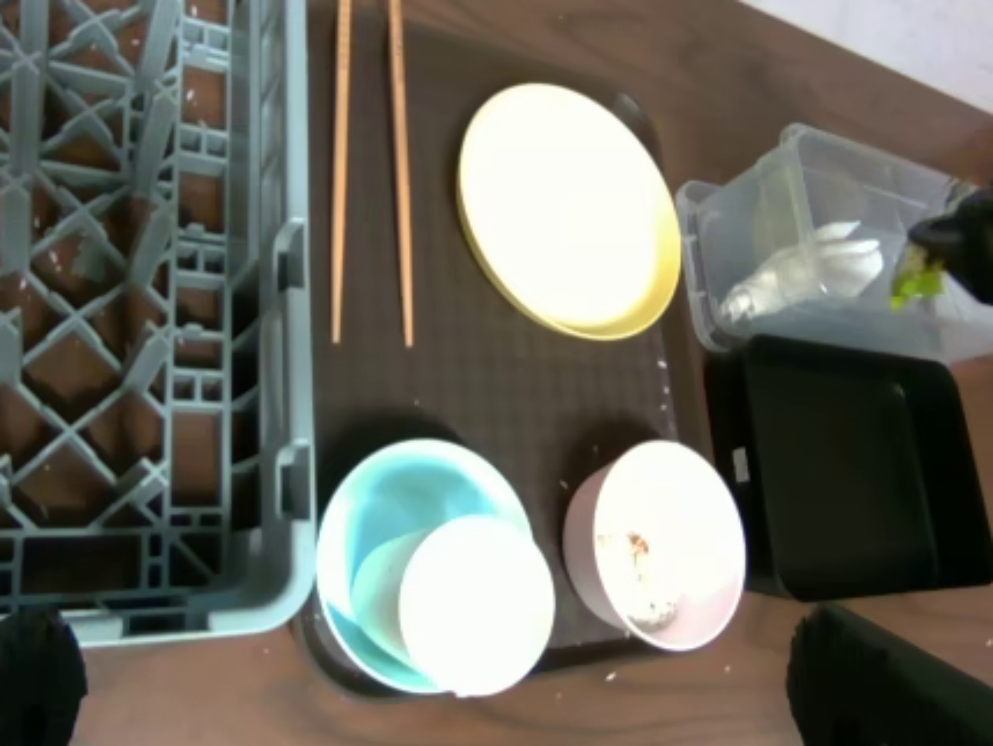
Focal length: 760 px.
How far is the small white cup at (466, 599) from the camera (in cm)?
34.1
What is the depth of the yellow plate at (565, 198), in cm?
52.4
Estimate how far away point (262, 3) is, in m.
0.377
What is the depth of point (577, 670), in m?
0.444
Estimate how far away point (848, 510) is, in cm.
59.2
